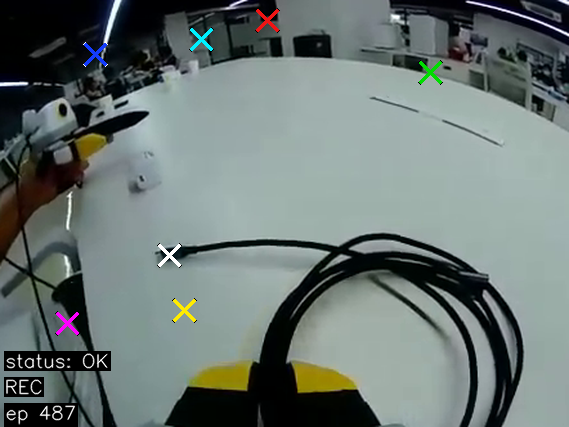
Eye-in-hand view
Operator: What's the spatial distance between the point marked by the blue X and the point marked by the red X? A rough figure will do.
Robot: 426 centimeters.
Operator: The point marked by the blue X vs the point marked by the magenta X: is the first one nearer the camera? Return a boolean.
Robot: False
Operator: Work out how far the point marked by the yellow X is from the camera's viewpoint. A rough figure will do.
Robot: 17 centimeters.
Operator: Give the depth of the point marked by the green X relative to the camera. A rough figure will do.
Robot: 194 centimeters.
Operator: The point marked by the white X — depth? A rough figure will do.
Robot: 21 centimeters.
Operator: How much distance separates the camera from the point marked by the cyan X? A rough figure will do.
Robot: 584 centimeters.
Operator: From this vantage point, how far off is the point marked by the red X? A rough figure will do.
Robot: 320 centimeters.
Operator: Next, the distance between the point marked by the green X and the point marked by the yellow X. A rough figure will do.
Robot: 261 centimeters.
